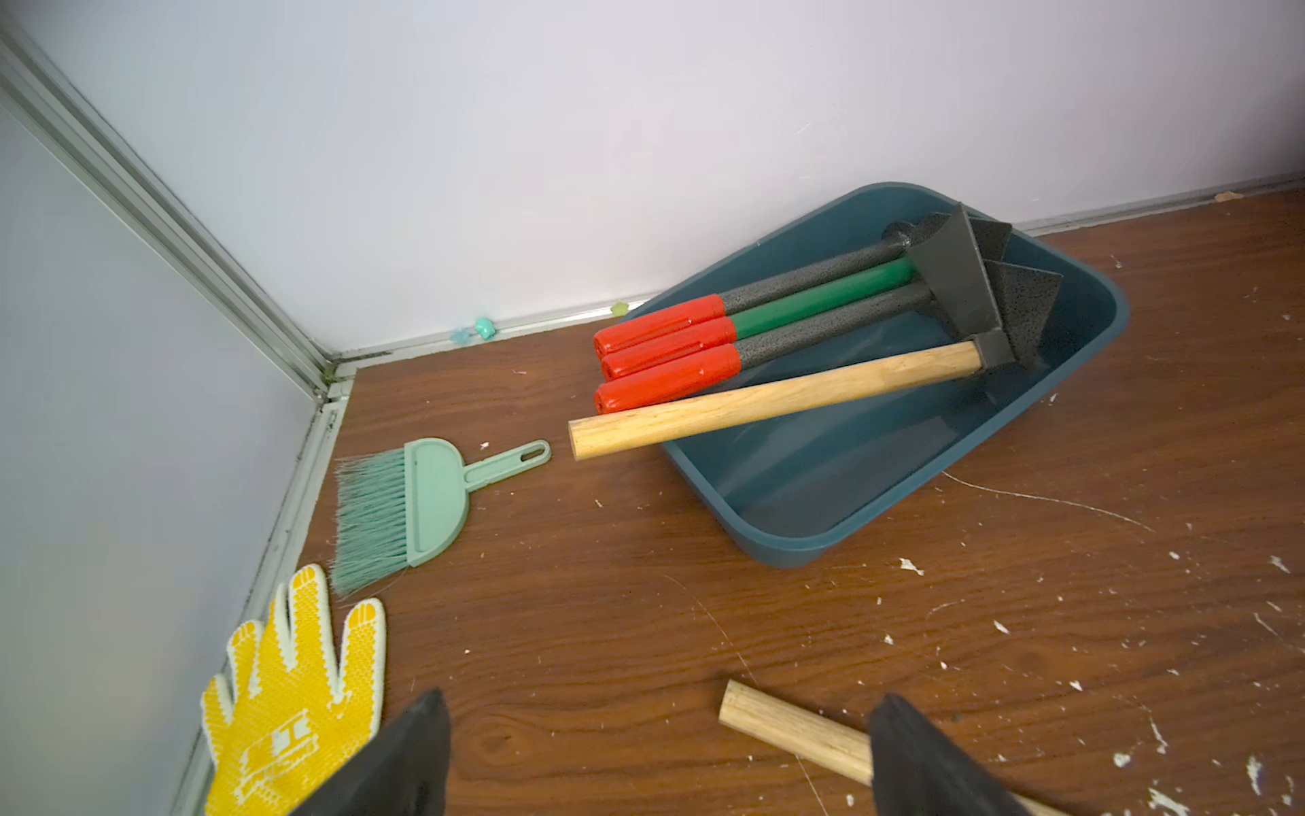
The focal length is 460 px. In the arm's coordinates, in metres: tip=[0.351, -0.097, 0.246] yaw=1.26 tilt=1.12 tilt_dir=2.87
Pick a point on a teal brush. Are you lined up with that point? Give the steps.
Teal brush: at (401, 517)
Where the gripper would land if lowered vertically: (690, 778)
Offset right in the image ≈ -0.237 m
Offset up in the image ≈ 0.176 m
Image right, in the arm's axes = (cos(yaw), sin(yaw)) = (cos(1.26), sin(1.26)) = (0.306, 0.952)
Image up, in the arm's axes = (-sin(yaw), cos(yaw)) = (-0.952, 0.306)
Move = offset right × image right + offset up × image up = -0.237 × (0.306, 0.952) + 0.176 × (-0.952, 0.306) = (-0.240, -0.172) m
Goal = tip + move = (0.351, -0.097) + (-0.240, -0.172) = (0.111, -0.269) m
Length of the move = √((-0.240)² + (-0.172)²) = 0.295 m
Lined up (within 0.02 m)? 0.295 ≥ 0.02, so no
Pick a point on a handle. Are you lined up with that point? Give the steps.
Handle: at (646, 426)
Where the gripper would land if lowered vertically: (690, 778)
Offset right in the image ≈ -0.016 m
Offset up in the image ≈ 0.173 m
Image right, in the arm's axes = (cos(yaw), sin(yaw)) = (cos(1.26), sin(1.26)) = (0.306, 0.952)
Image up, in the arm's axes = (-sin(yaw), cos(yaw)) = (-0.952, 0.306)
Move = offset right × image right + offset up × image up = -0.016 × (0.306, 0.952) + 0.173 × (-0.952, 0.306) = (-0.170, 0.038) m
Goal = tip + move = (0.351, -0.097) + (-0.170, 0.038) = (0.181, -0.059) m
Length of the move = √((-0.170)² + 0.038²) = 0.174 m
Lined up (within 0.02 m)? 0.174 ≥ 0.02, so no
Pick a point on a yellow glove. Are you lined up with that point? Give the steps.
Yellow glove: at (296, 721)
Where the gripper would land if lowered vertically: (690, 778)
Offset right in the image ≈ -0.267 m
Offset up in the image ≈ 0.034 m
Image right, in the arm's axes = (cos(yaw), sin(yaw)) = (cos(1.26), sin(1.26)) = (0.306, 0.952)
Image up, in the arm's axes = (-sin(yaw), cos(yaw)) = (-0.952, 0.306)
Move = offset right × image right + offset up × image up = -0.267 × (0.306, 0.952) + 0.034 × (-0.952, 0.306) = (-0.114, -0.244) m
Goal = tip + move = (0.351, -0.097) + (-0.114, -0.244) = (0.237, -0.341) m
Length of the move = √((-0.114)² + (-0.244)²) = 0.269 m
Lined up (within 0.02 m)? 0.269 ≥ 0.02, so no
